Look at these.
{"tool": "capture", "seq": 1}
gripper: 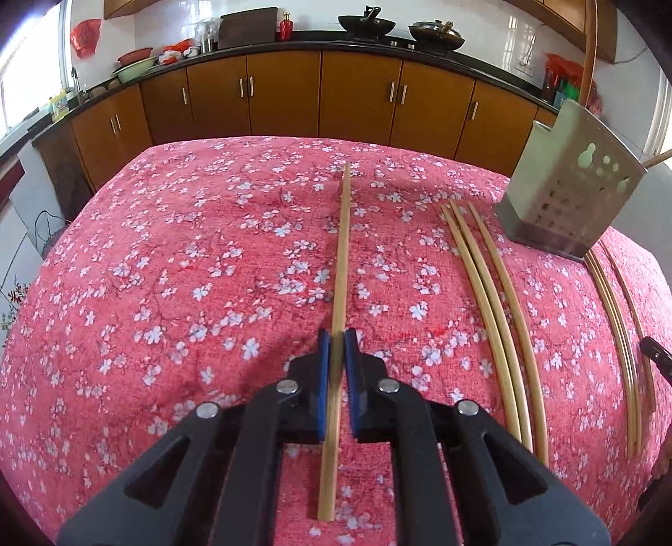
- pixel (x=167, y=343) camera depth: 4.5 in
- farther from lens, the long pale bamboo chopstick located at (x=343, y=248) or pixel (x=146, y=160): Pixel (x=146, y=160)
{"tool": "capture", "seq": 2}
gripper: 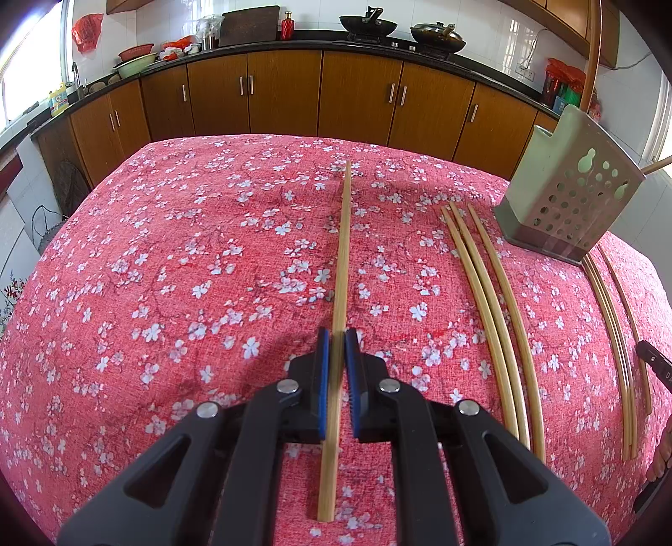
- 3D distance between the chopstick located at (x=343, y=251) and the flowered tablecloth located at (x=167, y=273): 4.5 in
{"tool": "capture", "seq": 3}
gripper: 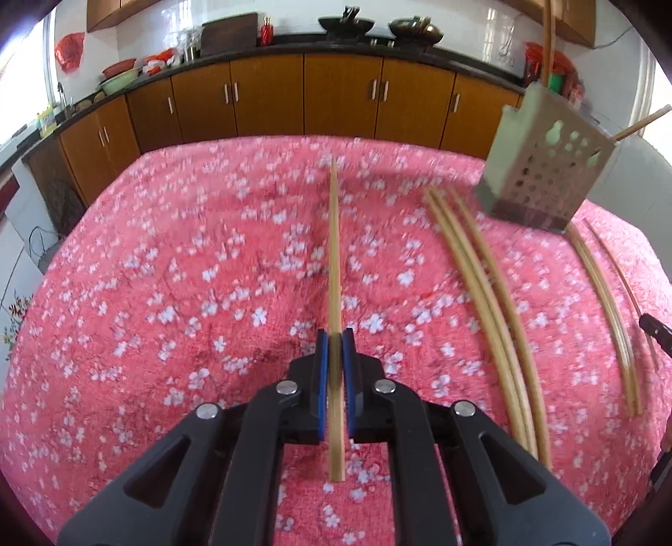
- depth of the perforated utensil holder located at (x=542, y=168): 6.4 in
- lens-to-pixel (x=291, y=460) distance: 3.6 in
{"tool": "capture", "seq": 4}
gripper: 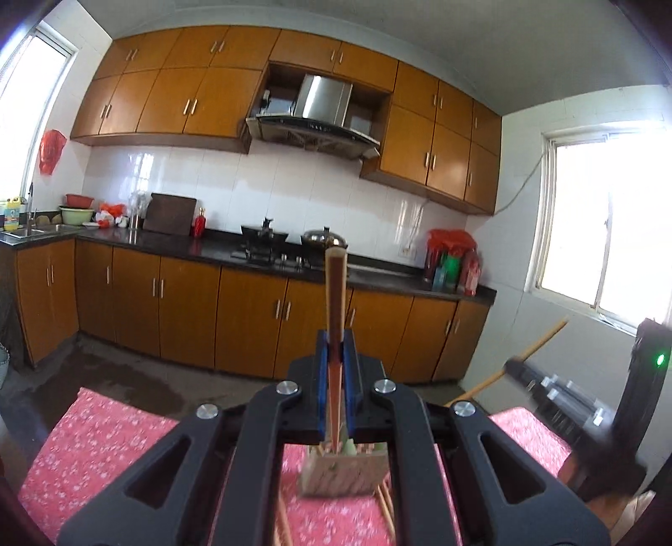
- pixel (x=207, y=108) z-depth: 48.7 in
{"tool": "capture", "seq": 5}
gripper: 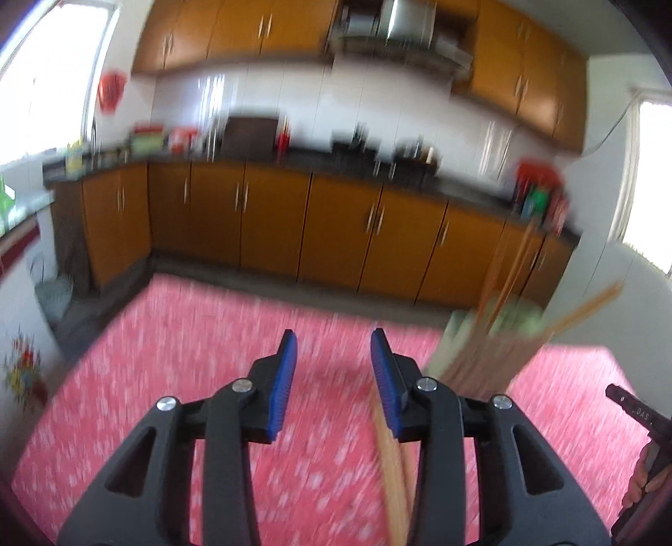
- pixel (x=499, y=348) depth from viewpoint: 9.0 in
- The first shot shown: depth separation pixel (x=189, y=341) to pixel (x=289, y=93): 35.9 in
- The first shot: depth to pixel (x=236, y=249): 6.3 in
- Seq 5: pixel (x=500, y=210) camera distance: 54.5 in
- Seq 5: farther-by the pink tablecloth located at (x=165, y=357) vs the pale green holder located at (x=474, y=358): 1.5 in
